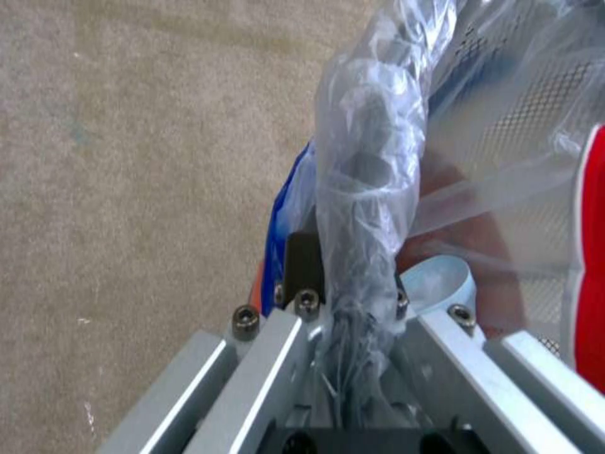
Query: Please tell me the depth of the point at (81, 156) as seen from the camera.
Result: 17.6 in.
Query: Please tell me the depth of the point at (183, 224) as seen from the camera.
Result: 18.4 in.
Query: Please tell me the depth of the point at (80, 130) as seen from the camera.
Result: 18.1 in.
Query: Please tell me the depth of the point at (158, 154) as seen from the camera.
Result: 19.4 in.
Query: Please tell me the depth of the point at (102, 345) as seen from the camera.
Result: 14.8 in.
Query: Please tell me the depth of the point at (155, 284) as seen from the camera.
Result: 16.6 in.
